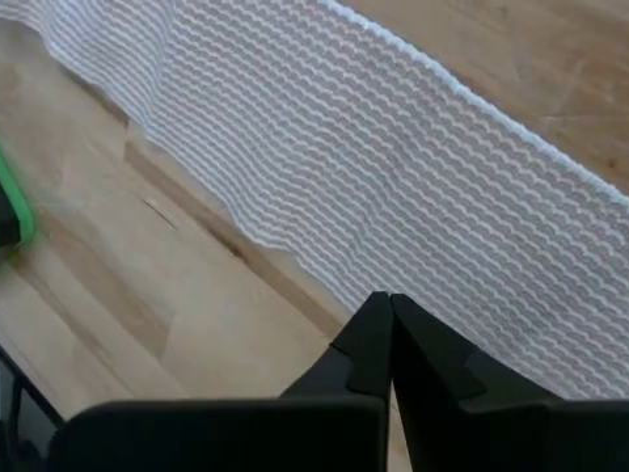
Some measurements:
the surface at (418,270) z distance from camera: 12 cm
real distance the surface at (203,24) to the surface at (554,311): 13 cm
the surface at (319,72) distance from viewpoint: 12 cm
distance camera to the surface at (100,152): 19 cm
